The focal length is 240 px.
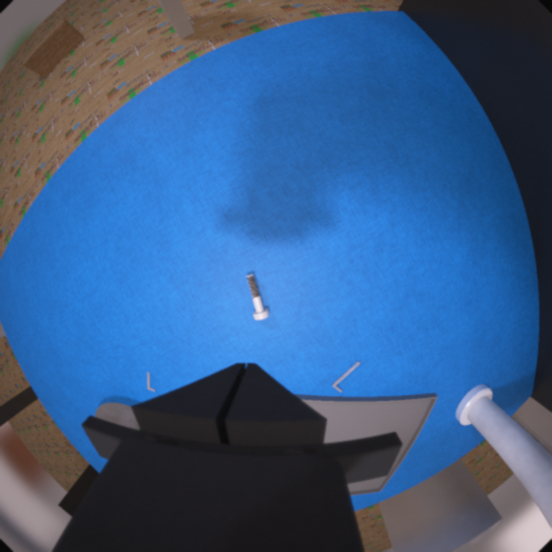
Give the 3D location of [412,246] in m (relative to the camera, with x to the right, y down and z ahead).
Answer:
(0.179, -0.038, 0.273)

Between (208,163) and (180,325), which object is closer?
(208,163)

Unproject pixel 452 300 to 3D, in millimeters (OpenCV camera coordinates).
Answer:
(263, 36, 282)

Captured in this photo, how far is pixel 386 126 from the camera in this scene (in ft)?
0.823

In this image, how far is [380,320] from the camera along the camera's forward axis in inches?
11.35

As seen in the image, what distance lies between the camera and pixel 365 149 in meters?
0.257

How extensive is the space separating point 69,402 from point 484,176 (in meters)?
0.924

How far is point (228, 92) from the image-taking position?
0.249 metres

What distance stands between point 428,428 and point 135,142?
0.689 meters

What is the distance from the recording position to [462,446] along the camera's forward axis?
0.331 metres

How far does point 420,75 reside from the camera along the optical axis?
231 mm

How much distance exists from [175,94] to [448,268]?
1.529 feet

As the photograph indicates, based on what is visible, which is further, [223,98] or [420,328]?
[420,328]

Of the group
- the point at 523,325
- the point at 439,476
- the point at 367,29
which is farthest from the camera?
the point at 439,476

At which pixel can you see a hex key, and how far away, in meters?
(342, 377), 0.297 meters

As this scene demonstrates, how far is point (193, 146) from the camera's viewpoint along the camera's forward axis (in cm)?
26.1

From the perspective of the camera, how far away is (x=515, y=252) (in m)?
0.267

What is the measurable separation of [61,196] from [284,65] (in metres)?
0.414

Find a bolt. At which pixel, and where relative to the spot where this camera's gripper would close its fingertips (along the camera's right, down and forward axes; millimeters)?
(257,300), offset (-8, -13, 175)
